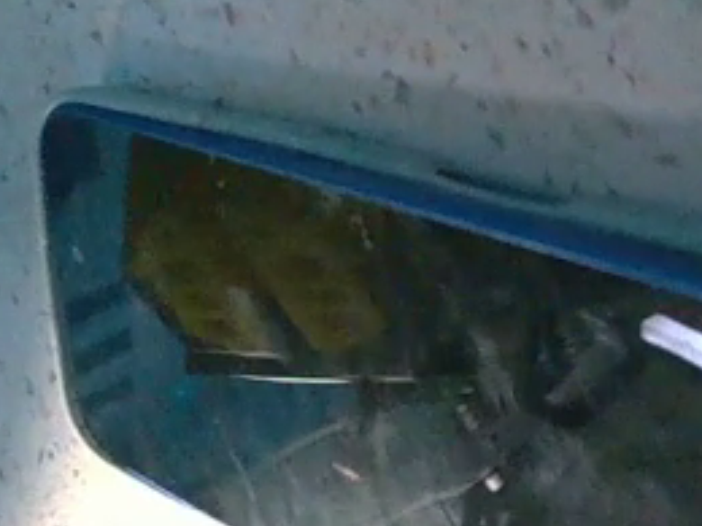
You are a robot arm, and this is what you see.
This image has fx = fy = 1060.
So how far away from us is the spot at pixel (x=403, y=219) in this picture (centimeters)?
Its depth is about 14 cm.
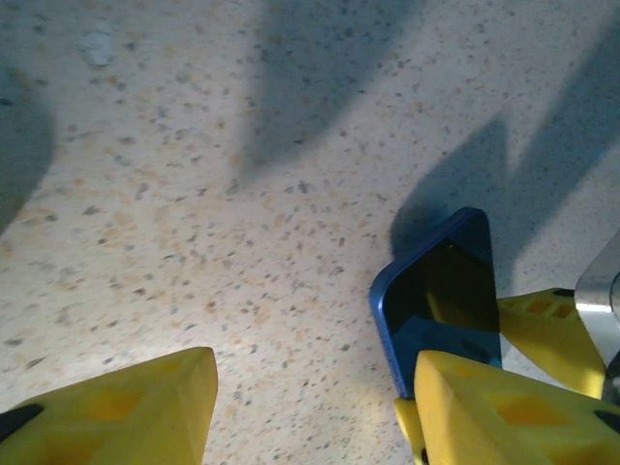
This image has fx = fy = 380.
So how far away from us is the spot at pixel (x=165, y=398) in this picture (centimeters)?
Its depth is about 7 cm.
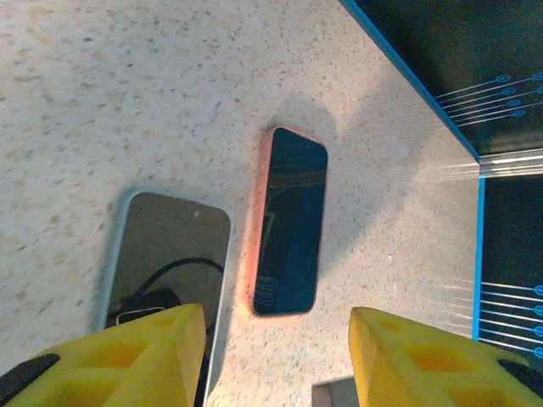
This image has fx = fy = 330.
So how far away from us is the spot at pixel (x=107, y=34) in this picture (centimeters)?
Its depth is about 18 cm.
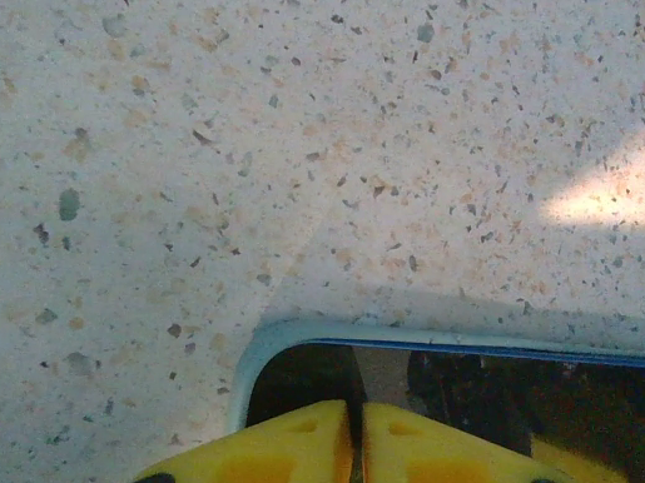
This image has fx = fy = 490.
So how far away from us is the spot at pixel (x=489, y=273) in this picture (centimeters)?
Its depth is about 12 cm.
